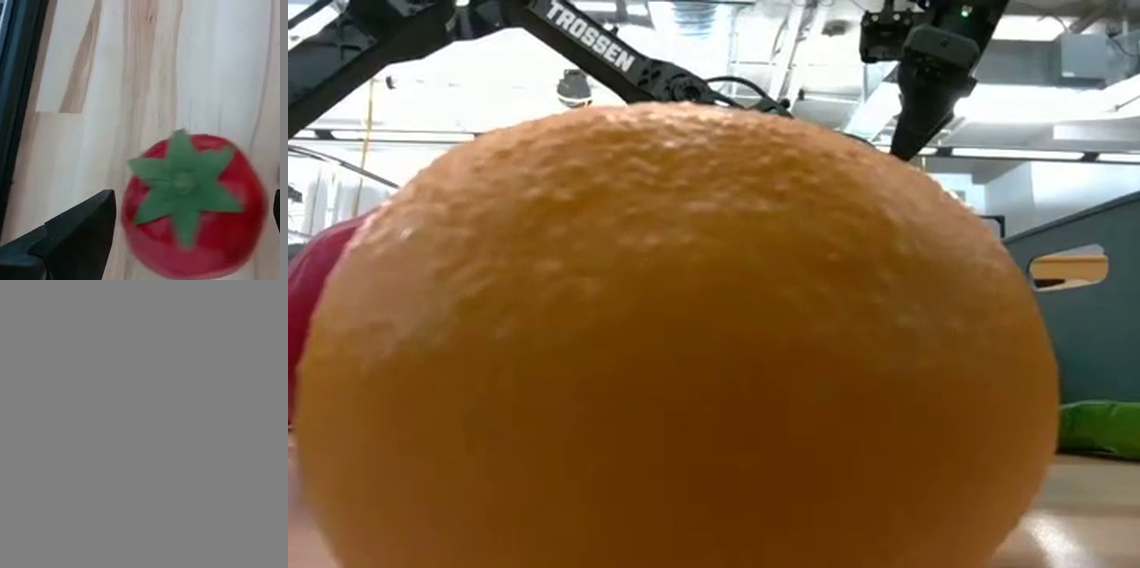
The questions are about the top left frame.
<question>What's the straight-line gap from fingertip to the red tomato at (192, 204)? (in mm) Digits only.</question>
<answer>5</answer>
